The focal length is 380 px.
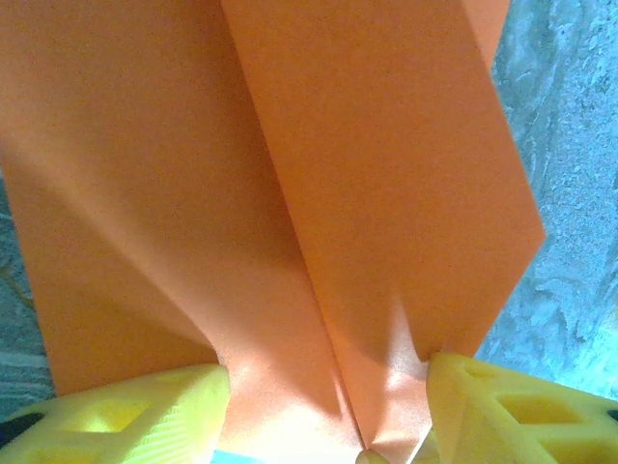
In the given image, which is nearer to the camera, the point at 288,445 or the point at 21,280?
the point at 21,280

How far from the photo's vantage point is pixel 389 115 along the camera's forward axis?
0.237 feet

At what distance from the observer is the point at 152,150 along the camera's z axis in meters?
0.06

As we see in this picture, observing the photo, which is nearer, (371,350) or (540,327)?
(371,350)

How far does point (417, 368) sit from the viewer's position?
0.314 feet

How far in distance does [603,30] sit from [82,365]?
16.2 centimetres

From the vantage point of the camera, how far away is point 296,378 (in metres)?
0.10

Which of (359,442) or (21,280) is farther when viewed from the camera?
(359,442)

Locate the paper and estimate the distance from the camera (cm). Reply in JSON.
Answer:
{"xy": [290, 193], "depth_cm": 7.6}

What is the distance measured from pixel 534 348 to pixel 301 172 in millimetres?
189

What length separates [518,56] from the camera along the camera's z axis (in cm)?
9.9

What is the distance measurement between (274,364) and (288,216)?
0.128ft

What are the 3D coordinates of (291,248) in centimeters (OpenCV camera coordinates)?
(-0.5, 0.4, 8.3)

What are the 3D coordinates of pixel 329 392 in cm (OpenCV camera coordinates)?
(0.5, 4.6, 10.8)

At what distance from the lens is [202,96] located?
6.2 centimetres

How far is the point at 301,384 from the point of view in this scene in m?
0.10

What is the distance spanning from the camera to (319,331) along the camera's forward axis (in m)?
0.10

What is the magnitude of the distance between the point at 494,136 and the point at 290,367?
72 millimetres
